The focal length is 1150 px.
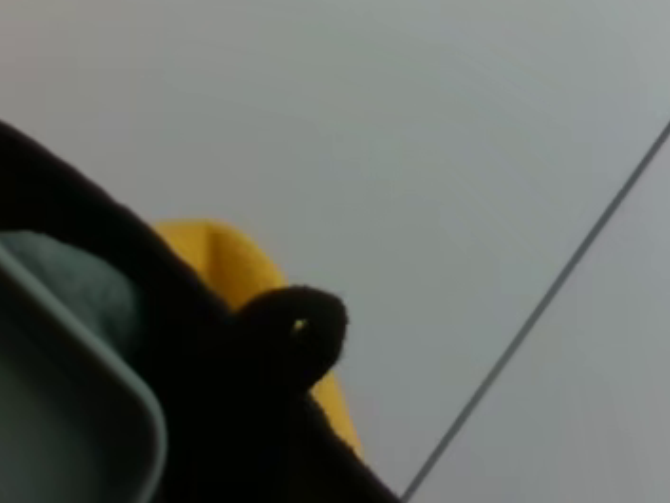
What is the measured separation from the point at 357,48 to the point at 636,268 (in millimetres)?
178

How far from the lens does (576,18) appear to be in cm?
54.3

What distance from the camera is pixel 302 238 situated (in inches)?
19.62

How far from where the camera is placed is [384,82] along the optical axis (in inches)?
20.05

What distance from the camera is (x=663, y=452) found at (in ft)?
1.887

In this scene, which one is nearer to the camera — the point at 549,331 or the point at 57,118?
the point at 57,118

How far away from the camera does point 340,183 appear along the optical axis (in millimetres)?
504

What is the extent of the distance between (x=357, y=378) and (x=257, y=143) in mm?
113

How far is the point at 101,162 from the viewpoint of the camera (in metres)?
0.465

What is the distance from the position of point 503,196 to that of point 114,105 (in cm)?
18.4

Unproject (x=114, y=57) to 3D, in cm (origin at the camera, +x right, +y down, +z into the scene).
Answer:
(-8.9, -7.9, 46.6)

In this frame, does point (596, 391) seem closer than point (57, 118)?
No

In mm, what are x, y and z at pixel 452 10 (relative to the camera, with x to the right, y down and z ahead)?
(53, -108, 520)

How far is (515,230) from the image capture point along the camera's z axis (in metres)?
0.538

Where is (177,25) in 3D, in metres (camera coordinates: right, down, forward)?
(-0.065, -0.093, 0.475)

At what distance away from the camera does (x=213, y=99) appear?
0.481 metres

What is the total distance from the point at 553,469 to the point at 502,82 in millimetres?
183

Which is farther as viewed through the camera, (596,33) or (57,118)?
(596,33)

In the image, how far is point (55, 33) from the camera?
1.500ft

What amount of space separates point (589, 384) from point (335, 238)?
150 millimetres

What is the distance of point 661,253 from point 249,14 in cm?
23.6
